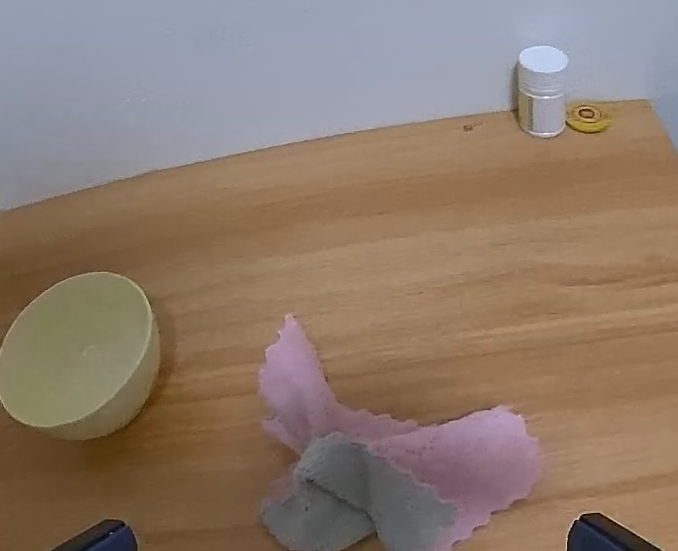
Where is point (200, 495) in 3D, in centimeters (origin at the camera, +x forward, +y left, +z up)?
(40.3, 8.7, -13.5)

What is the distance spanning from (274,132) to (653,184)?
321 millimetres

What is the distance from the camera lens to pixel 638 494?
0.35 meters

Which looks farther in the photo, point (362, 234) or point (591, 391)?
point (362, 234)

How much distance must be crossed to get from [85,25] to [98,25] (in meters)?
0.01

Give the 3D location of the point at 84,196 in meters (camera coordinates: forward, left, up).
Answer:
(0.614, 0.240, 0.079)

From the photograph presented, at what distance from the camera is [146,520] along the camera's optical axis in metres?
0.40

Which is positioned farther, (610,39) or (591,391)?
(610,39)

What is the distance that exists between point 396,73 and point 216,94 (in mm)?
150

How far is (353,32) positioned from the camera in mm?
519

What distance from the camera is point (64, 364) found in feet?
1.48

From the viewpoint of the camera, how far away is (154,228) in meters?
0.57

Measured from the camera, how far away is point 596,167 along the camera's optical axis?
52.1 centimetres

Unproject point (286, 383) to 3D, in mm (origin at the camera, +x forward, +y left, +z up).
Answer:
(392, 30, -62)

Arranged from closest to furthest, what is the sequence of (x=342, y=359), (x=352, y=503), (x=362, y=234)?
(x=352, y=503) < (x=342, y=359) < (x=362, y=234)

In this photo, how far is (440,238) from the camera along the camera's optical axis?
501 millimetres

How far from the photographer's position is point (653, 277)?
1.462 ft

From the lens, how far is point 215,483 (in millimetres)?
407

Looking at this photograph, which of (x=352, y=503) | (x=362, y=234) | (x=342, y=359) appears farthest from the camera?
(x=362, y=234)

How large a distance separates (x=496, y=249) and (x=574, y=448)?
0.535 feet

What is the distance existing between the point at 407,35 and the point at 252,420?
0.32 m

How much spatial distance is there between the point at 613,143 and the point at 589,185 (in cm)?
5.9

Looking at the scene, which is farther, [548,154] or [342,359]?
[548,154]
